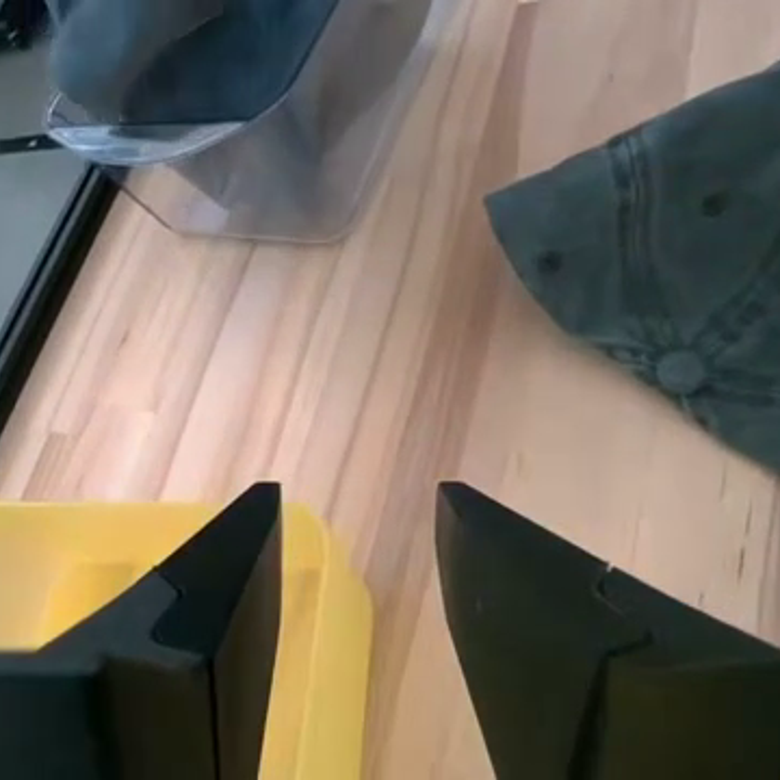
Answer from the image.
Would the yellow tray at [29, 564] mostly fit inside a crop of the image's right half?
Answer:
no
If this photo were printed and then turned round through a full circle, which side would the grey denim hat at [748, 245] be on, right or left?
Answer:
right
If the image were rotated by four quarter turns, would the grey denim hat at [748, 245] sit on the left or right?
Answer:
right
